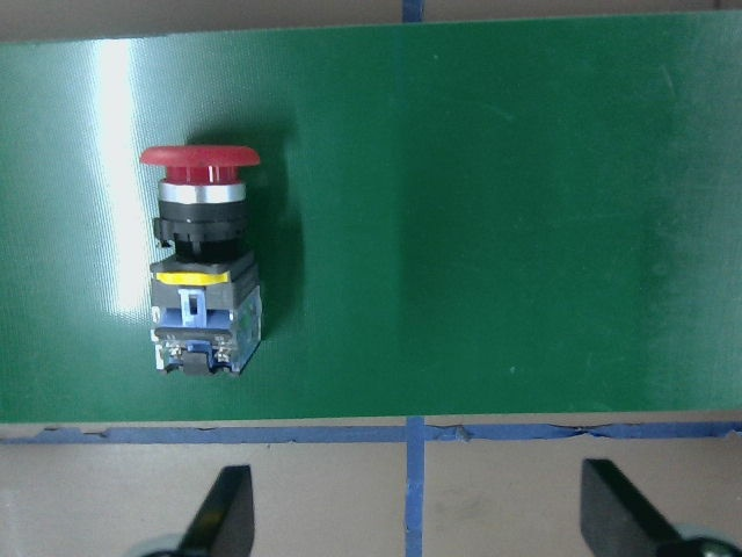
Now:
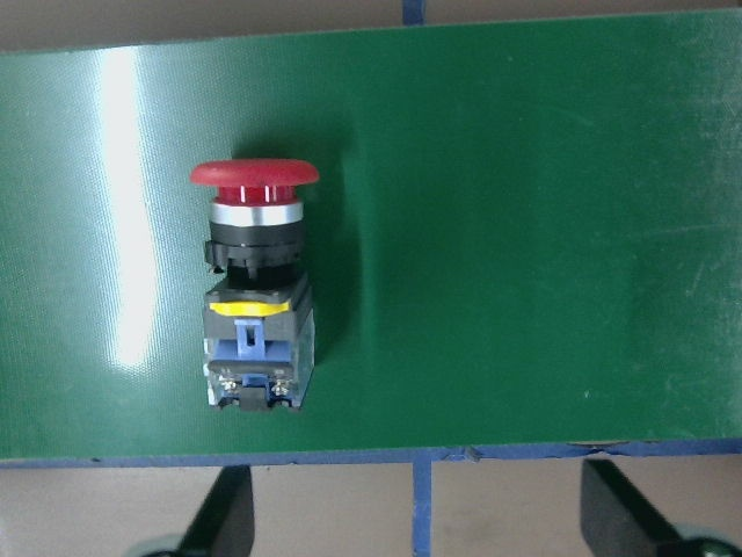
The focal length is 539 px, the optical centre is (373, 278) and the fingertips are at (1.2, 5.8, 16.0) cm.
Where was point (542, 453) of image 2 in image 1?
[529, 434]
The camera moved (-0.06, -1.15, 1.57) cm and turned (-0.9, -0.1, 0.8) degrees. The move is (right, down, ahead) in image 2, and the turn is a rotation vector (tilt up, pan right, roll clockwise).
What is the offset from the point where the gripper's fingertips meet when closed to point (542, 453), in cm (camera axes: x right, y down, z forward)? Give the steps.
Same point in image 1: (529, 434)
Lens distortion: small
Corrected for the turn = (529, 434) rotated by (0.9, 0.1, -0.8) degrees = (531, 423)
Parallax in y = 423 - 453 = -30 px
Pixels from centre = 423 - 278 = 145 px
Depth = (focal length * move down - pixels from centre * move ahead) / parallax = (539 * (-1.15) - 145 * 1.57) / (-30) = (-619.85 - 227.65) / (-30) = -847.5 / (-30) = 28.2 cm
Right of the camera = (x - centre x) * depth / focal length = (542 - 373) * 28.2 / 539 = 8.8 cm
Down from the camera = (y - centre y) * depth / focal length = (453 - 278) * 28.2 / 539 = 9.2 cm
From the fingertips = (right, down, depth) - fingertips = (8.8, 9.2, 28.2) - (1.2, 5.8, 16.0) = (7.6, 3.4, 12.2) cm
Is that point where the fingertips would close? no
